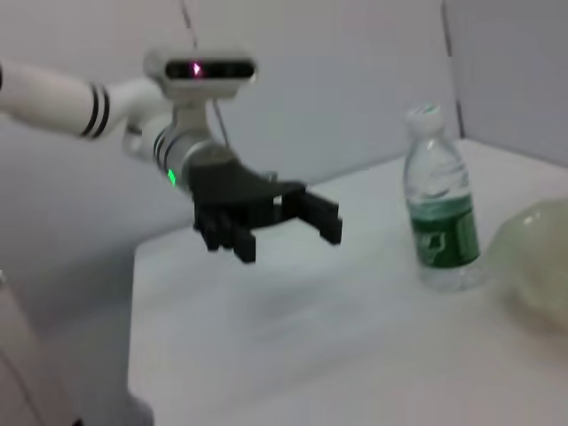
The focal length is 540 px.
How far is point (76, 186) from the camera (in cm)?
83.0
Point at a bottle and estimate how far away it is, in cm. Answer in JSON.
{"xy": [437, 177], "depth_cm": 48.5}
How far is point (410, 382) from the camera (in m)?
0.422
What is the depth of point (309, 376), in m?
0.458
